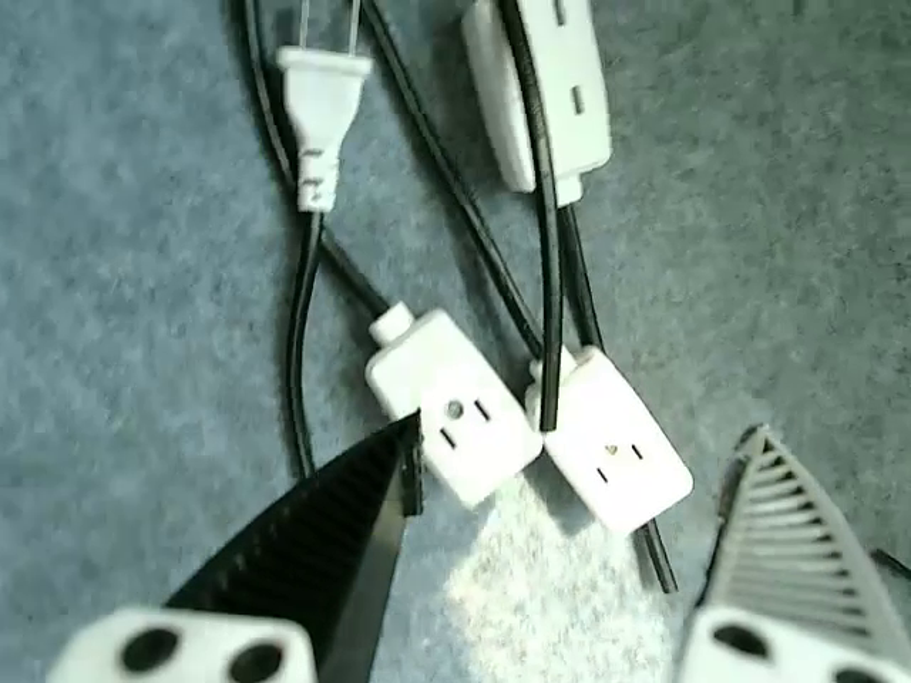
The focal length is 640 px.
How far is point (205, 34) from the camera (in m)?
0.173
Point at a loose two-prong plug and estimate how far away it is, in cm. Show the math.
Position in the image: (320, 107)
Endpoints: (285, 97), (355, 116)
Span in the image = √((355 - 285)² + (116 - 97)²) = 73 px
Real span ≈ 1.8 cm
Depth = focal length × real span / span in the image = 640 × 1.8 / 73 = 15.8 cm
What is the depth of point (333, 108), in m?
0.171
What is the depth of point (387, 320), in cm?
18.1
